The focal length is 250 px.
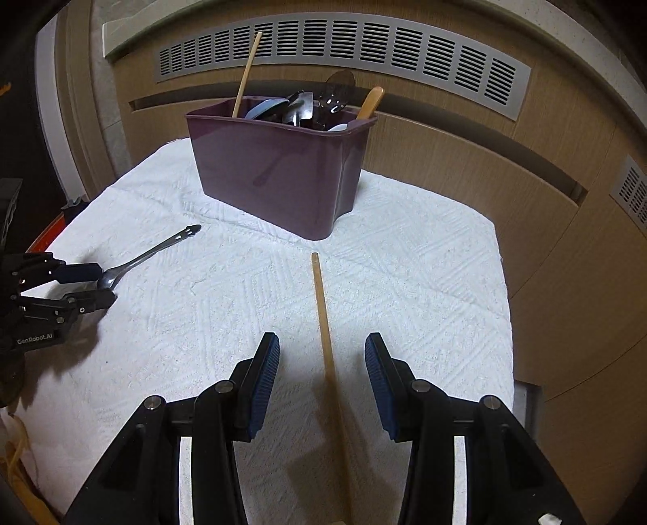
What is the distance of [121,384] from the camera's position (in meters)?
0.125

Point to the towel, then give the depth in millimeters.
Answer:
[404, 262], 218 millimeters

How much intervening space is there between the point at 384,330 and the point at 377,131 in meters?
0.247

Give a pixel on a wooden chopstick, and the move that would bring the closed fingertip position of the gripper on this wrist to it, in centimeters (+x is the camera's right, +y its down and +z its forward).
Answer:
(321,299), offset (-0.2, -1.7, 5.9)

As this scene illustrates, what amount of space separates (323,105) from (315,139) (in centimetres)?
7.9

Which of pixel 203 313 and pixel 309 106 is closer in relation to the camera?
pixel 203 313

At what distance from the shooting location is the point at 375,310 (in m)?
0.185

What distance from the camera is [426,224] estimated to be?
10.05 inches

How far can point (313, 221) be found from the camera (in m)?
0.212

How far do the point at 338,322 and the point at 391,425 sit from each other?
108 millimetres

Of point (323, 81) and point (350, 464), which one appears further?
point (323, 81)

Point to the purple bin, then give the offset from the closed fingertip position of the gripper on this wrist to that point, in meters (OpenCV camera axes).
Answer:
(275,174), offset (-0.040, -0.119, 0.063)

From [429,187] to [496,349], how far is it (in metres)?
0.226

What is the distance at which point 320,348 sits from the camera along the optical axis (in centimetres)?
16.3

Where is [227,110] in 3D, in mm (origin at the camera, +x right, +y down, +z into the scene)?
(-115, -198, 238)

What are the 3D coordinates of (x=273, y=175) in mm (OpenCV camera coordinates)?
(-41, -82, 194)

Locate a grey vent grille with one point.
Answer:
(364, 44)

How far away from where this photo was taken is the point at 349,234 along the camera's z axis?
0.237 meters

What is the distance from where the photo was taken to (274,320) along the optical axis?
0.573 ft

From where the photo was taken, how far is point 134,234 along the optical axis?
0.731ft

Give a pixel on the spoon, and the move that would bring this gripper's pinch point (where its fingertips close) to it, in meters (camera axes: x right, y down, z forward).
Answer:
[149, 255], offset (-0.173, -0.055, 0.076)
